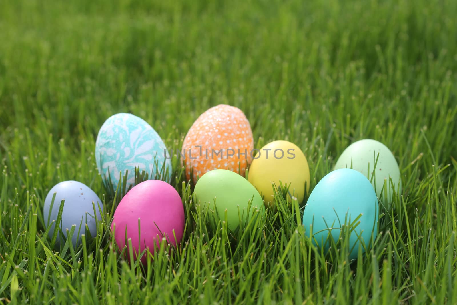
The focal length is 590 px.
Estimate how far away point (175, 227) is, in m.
0.352
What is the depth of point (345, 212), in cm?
34.0
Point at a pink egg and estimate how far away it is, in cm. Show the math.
Location: (150, 215)
Endpoints: (118, 246), (176, 191)
Size in the image = √((176 − 118)² + (246 − 191)²) = 80 px
Real size ≈ 4.7 cm
Distance from the camera = focal length × real size / size in the image = 590 × 4.7 / 80 = 34.7 cm
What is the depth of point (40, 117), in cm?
52.5
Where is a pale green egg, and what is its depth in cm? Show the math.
Location: (366, 166)
Endpoints: (350, 145), (401, 191)
Size in the image = √((401 − 350)² + (191 − 145)²) = 69 px
Real size ≈ 4.5 cm
Distance from the camera = focal length × real size / size in the image = 590 × 4.5 / 69 = 38.5 cm
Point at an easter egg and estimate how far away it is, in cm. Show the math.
Location: (342, 209)
Endpoints: (326, 250), (357, 171)
Size in the image = √((357 − 326)² + (250 − 171)²) = 85 px
Real size ≈ 5.0 cm
Distance from the camera = focal length × real size / size in the image = 590 × 5.0 / 85 = 34.7 cm
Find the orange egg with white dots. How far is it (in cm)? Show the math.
Location: (218, 142)
Endpoints: (185, 169), (246, 119)
Size in the image = √((246 − 185)² + (169 − 119)²) = 79 px
Real size ≈ 5.3 cm
Distance from the camera = focal length × real size / size in the image = 590 × 5.3 / 79 = 39.6 cm
